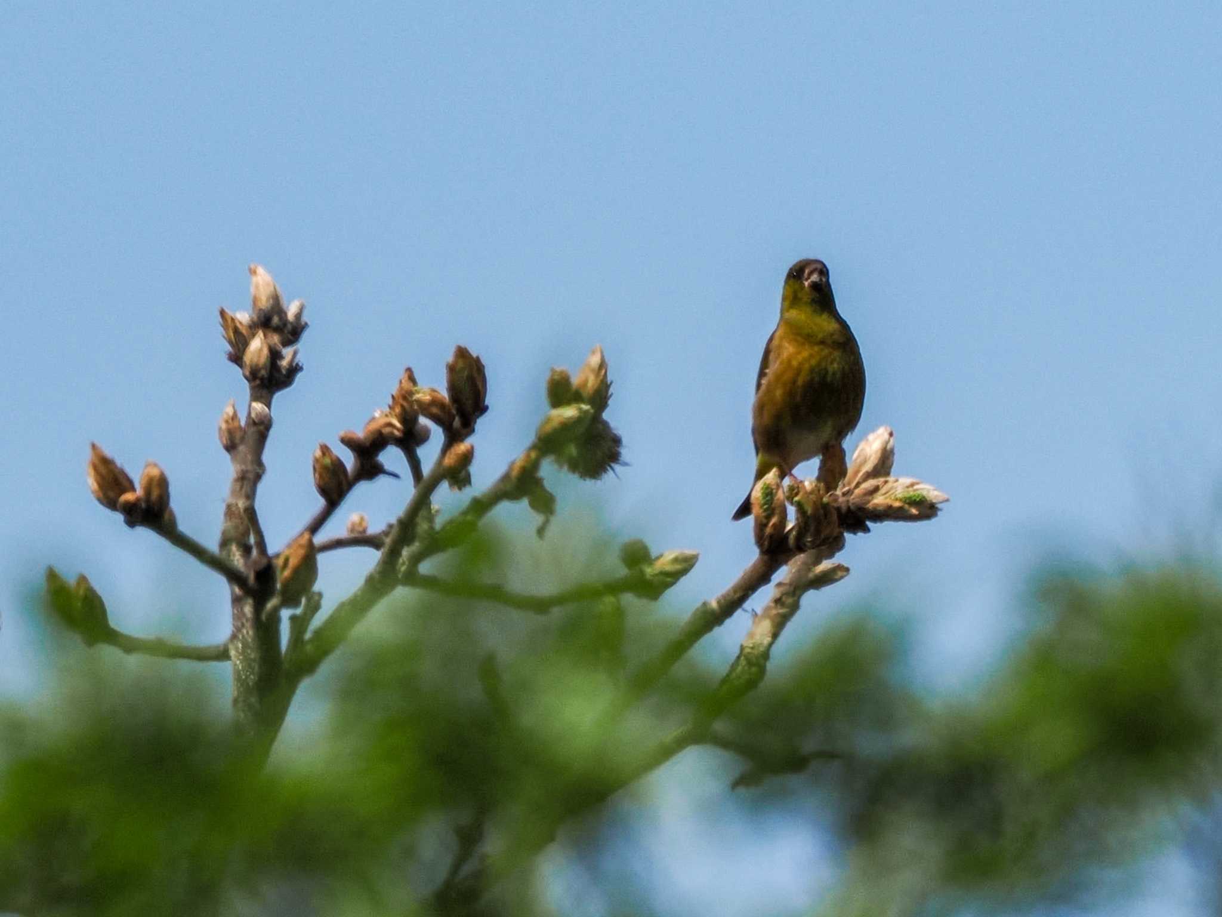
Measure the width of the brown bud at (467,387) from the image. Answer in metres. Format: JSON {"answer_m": 0.023}
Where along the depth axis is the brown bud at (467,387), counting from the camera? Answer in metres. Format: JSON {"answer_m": 1.332}
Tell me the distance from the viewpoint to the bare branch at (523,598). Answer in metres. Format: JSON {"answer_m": 1.003}
